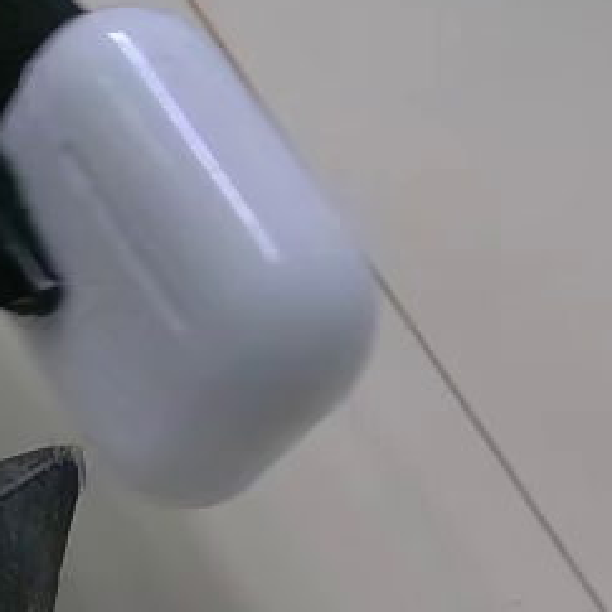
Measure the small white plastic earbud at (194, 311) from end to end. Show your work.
True span ~ 4.9 cm
Edges: (28, 66), (287, 447)
Span in the image = sqrt((287 - 28)**2 + (447 - 66)**2) = 461 px
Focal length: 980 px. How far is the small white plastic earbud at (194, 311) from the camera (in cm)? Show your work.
Depth = focal length * true span / span in the image = 980 * 4.9 / 461 = 10.4 cm
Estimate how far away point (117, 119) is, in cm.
9.8
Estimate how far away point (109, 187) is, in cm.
9.9
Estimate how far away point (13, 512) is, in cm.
8.3
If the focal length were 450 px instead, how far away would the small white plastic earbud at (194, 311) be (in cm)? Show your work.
Depth = focal length * true span / span in the image = 450 * 4.9 / 461 = 4.8 cm
